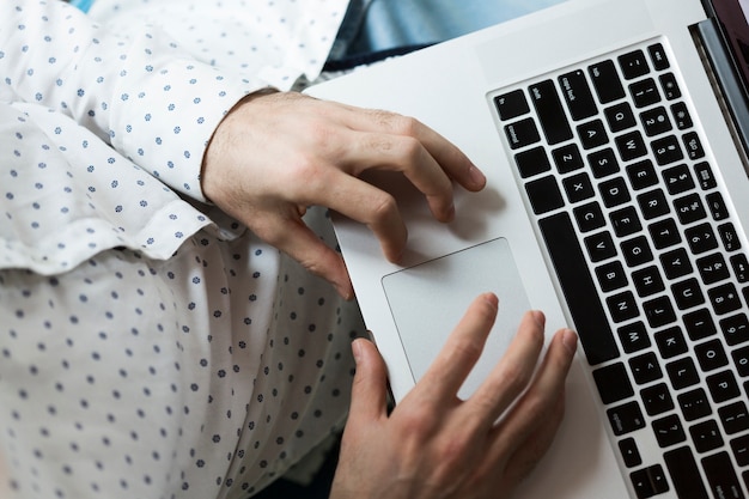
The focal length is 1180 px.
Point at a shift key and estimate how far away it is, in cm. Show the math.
Position in the image: (550, 111)
Edge pixels: (539, 83), (561, 141)
Size in the image = √((561 − 539)² + (141 − 83)²) = 62 px
True size ≈ 3.8 cm
Depth = focal length × true size / size in the image = 1180 × 3.8 / 62 = 72.3 cm
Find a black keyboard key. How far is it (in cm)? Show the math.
Position in the image: (579, 288)
Edge pixels: (552, 215), (606, 360)
Size in the image = √((606 − 552)² + (360 − 215)²) = 155 px
True size ≈ 9.2 cm
Depth = focal length × true size / size in the image = 1180 × 9.2 / 155 = 70.0 cm
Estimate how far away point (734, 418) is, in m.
0.693
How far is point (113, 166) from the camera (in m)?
0.754
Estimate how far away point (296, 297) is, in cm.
82.7
